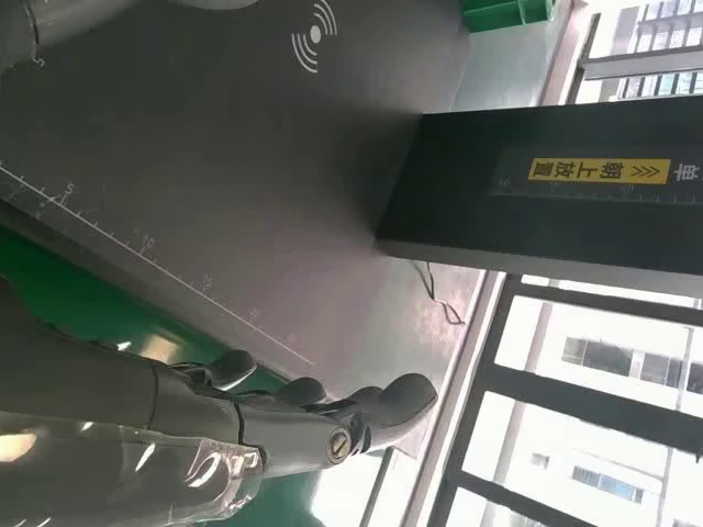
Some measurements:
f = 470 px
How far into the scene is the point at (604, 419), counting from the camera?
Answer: Depth: 6.5 feet.
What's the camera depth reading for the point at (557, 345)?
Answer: Its depth is about 7.0 feet.
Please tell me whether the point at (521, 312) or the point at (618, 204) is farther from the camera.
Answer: the point at (521, 312)
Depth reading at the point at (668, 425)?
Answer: Around 6.3 feet.
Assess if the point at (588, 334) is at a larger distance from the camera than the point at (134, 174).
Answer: yes
